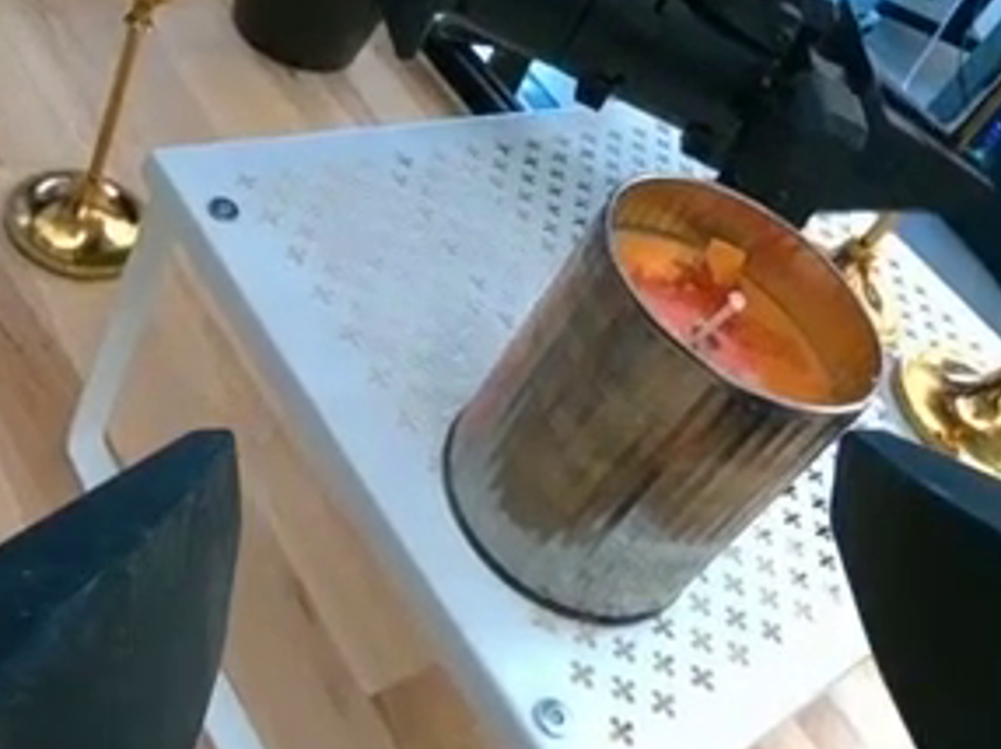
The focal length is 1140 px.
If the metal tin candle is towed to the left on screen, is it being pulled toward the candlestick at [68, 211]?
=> yes
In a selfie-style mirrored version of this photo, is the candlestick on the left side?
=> no
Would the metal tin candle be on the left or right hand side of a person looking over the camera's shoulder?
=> right
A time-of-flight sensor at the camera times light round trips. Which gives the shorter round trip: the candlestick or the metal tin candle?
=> the metal tin candle
